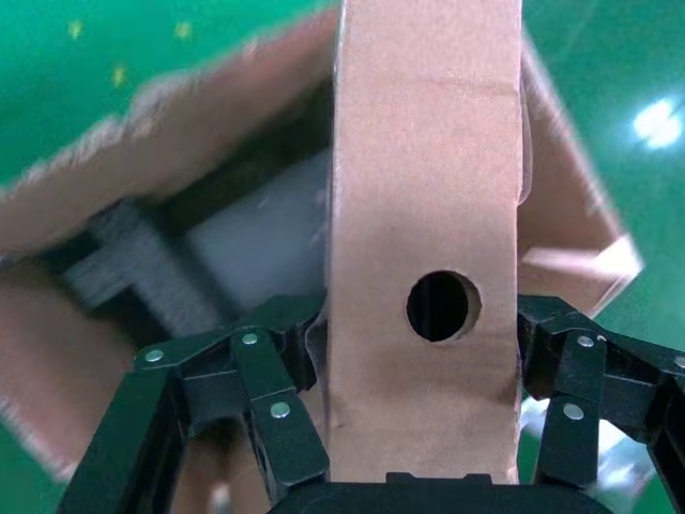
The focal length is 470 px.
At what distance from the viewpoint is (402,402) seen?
11.8cm

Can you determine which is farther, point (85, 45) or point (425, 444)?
point (85, 45)

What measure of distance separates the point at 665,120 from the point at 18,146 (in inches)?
24.76

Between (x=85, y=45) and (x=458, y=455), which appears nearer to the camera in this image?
(x=458, y=455)

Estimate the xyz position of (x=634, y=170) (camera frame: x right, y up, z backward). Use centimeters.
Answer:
(29.7, 8.8, -44.8)

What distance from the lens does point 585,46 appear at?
1.424 feet

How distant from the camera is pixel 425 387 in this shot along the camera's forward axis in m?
0.118

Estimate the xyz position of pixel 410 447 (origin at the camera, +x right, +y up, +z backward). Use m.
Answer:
(0.018, -0.049, -0.118)

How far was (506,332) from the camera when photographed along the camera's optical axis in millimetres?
119

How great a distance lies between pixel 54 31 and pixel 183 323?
294 mm

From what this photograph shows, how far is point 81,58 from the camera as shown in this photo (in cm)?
46.0

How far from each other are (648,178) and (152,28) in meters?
0.510

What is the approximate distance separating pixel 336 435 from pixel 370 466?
0.47 inches

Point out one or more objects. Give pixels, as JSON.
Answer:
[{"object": "box", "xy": [427, 181]}, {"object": "carton", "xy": [8, 321]}]

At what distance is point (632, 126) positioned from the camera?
443 mm

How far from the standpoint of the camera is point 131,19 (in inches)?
18.12

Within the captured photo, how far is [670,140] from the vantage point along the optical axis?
1.463 feet
